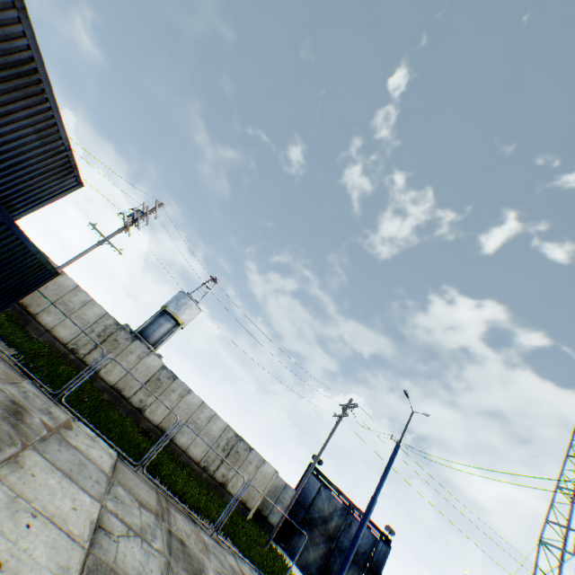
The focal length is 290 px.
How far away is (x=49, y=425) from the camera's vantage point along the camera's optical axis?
7.96 m

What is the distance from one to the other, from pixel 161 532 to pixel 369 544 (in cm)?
2656

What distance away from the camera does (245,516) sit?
1892cm

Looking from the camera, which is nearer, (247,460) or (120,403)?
(120,403)

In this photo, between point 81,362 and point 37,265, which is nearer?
point 37,265

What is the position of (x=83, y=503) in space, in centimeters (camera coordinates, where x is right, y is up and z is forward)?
(-423, -447, 595)

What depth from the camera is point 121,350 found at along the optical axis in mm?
18391

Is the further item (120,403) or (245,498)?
(245,498)

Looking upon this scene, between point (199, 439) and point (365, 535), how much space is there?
18.8m

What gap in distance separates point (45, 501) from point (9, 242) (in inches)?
242

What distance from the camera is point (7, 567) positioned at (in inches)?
137

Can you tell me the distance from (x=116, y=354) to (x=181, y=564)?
14.1 metres

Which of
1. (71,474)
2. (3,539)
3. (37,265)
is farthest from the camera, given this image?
(37,265)

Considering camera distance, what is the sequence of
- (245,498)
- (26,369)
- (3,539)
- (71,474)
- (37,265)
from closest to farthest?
(3,539)
(71,474)
(37,265)
(26,369)
(245,498)

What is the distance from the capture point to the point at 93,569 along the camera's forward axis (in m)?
4.59

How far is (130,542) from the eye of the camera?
6.11 metres

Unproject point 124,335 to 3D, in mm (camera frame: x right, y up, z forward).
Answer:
(-10582, -3119, 18656)

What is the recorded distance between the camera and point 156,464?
520 inches

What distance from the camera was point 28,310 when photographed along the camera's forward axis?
16.9 meters

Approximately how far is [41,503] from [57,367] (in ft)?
37.9

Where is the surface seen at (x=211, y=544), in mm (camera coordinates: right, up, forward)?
(-2676, -9040, 10133)

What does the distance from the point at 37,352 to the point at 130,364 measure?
5.28 m

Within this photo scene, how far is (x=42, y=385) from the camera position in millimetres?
9852
